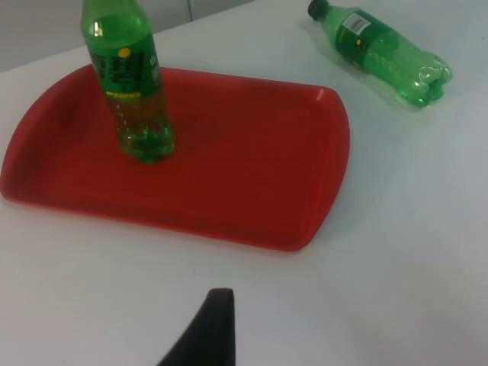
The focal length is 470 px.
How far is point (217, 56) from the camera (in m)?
0.681
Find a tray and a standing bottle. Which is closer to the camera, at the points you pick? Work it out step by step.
Tray: pixel (252, 168), depth ≈ 53.4 cm
Standing bottle: pixel (130, 91), depth ≈ 46.6 cm
Depths: 46.6 < 53.4
Closer to the camera: standing bottle
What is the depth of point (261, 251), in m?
0.464
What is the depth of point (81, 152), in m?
0.560
